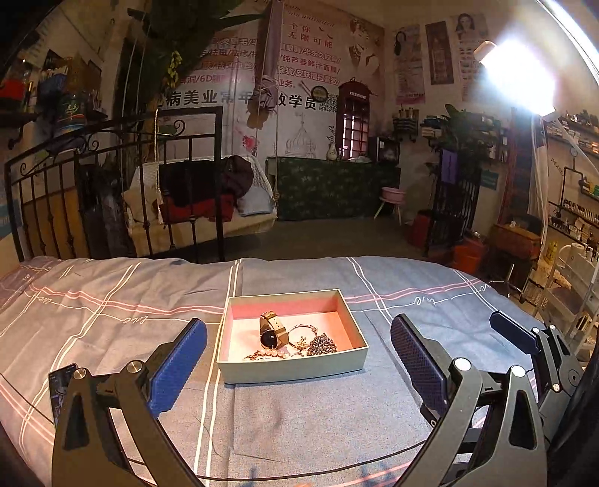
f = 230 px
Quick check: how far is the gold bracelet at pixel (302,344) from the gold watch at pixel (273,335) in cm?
4.9 cm
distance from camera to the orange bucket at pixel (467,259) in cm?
174.9 cm
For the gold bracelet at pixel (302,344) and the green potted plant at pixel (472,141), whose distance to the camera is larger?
the green potted plant
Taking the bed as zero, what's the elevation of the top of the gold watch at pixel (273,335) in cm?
5.4 cm
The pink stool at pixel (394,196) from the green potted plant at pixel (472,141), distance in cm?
129.1 cm
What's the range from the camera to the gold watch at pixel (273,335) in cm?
35.2 cm
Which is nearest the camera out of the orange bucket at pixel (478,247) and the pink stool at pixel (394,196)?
the orange bucket
